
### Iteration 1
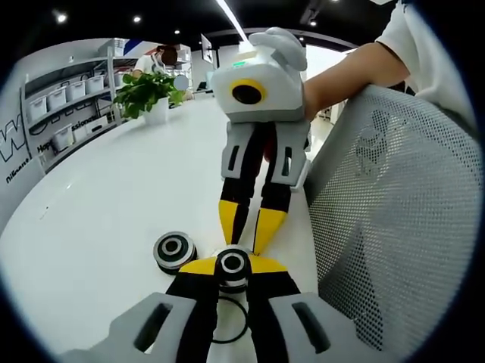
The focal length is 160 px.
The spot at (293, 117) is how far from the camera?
12.9 cm

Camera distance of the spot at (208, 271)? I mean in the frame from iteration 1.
8.6 cm


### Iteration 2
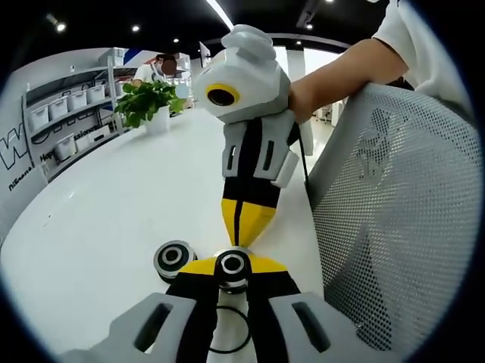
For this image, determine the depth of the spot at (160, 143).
52.2 cm

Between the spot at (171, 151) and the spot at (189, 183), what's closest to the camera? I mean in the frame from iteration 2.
The spot at (189, 183)

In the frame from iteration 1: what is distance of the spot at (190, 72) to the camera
355.4 cm


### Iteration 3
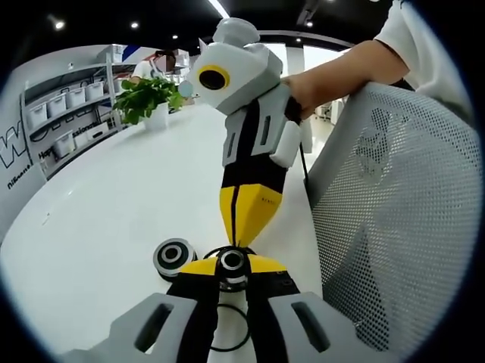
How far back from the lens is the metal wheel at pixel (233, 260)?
12.6 cm

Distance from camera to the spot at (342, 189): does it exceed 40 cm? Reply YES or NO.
NO

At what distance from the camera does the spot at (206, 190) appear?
24.3 cm

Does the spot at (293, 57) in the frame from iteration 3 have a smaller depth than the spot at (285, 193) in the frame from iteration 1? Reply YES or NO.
NO

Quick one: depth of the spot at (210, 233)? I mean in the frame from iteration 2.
17.6 cm

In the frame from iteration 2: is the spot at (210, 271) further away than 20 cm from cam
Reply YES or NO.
NO

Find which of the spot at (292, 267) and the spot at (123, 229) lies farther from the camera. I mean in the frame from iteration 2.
The spot at (123, 229)

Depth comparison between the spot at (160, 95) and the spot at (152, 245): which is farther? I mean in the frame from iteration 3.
The spot at (160, 95)

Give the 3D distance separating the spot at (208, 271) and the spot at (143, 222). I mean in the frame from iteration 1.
14.8 cm

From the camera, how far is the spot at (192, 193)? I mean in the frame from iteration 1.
23.2 cm

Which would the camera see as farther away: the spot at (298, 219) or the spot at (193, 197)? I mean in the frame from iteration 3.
The spot at (193, 197)

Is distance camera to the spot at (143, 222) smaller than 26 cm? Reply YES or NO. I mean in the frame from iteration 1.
YES

